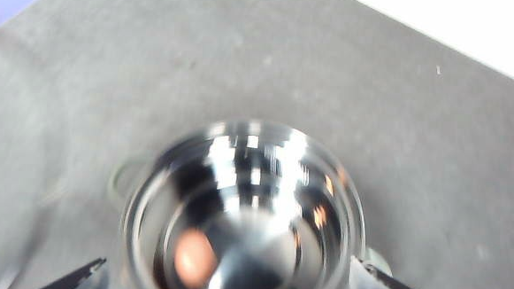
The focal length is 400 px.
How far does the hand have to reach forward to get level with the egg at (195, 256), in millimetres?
269

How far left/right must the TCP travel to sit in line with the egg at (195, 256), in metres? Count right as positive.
-0.047

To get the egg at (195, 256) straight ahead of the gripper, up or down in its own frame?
down

